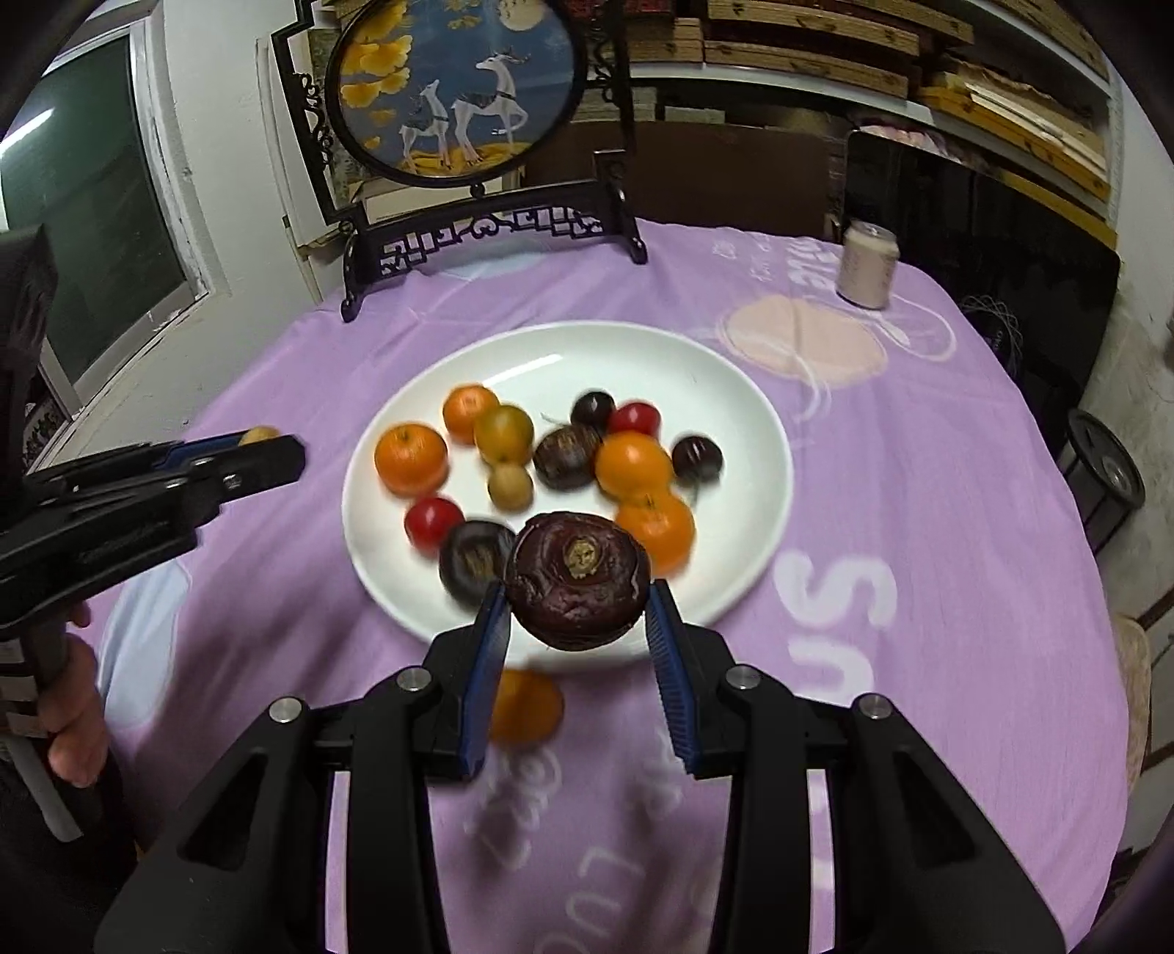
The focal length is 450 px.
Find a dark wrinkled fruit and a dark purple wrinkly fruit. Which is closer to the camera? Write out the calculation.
Dark wrinkled fruit: at (564, 455), depth ~ 24.9 cm
Dark purple wrinkly fruit: at (577, 574), depth ~ 11.4 cm
Comparison: 11.4 < 24.9
Closer to the camera: dark purple wrinkly fruit
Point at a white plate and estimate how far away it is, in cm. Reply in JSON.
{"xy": [536, 369], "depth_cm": 32.8}
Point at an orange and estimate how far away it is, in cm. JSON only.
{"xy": [409, 452], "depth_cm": 24.7}
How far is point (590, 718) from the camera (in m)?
0.18
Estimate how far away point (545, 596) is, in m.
0.11
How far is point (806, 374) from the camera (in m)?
0.32
